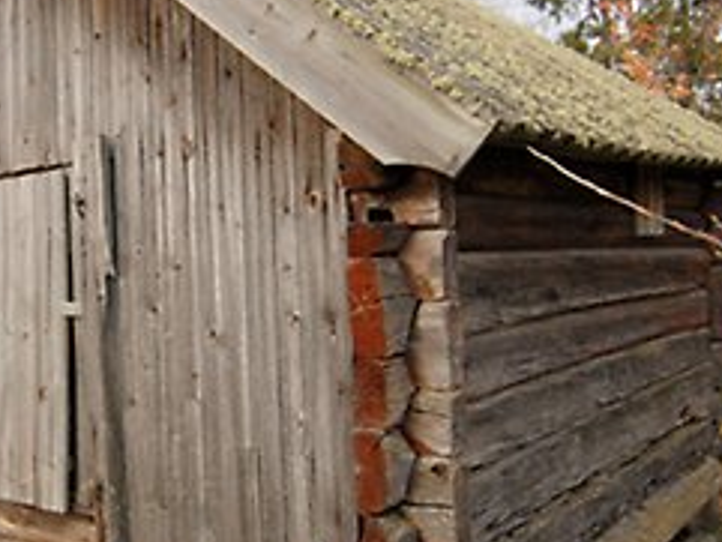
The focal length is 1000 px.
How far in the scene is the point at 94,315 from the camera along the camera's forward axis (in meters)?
4.48

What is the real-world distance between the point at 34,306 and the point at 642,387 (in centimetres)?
372

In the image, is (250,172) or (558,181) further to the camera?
(558,181)

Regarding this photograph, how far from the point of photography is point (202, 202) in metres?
4.30

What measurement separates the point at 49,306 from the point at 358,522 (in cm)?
181

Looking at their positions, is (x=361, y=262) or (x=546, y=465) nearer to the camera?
(x=361, y=262)

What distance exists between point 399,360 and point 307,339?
1.26 ft

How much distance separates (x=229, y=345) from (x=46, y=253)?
1.11 metres

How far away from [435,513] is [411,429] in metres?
0.33

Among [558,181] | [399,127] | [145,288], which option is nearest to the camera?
[399,127]

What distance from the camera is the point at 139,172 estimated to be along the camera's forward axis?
175 inches

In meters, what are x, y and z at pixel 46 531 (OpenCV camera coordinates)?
(-1.56, 1.30, 4.72)

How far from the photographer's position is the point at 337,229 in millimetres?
4001

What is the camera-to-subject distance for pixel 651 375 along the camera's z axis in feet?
21.6

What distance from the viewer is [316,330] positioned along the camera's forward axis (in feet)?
13.2

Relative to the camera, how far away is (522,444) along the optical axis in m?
4.72

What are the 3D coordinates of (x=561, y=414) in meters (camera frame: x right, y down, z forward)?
(0.96, 0.72, 5.17)

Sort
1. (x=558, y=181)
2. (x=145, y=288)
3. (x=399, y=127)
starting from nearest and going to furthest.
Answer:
(x=399, y=127), (x=145, y=288), (x=558, y=181)

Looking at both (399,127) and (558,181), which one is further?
(558,181)

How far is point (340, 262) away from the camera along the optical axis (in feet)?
13.1

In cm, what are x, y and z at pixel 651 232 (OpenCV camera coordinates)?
(166, -22, 639)

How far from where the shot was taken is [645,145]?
5.29 m

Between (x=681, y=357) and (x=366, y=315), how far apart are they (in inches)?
158
